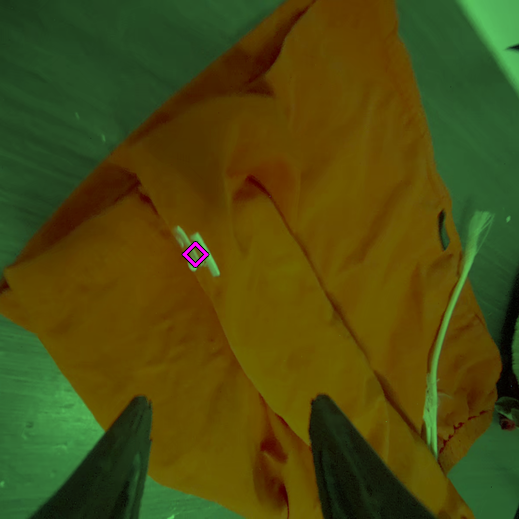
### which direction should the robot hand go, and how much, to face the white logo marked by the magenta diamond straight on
1.5 centimeters left and 1.3 centimeters up in the end effector's frame.

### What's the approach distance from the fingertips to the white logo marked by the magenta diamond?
8.2 centimeters ahead.

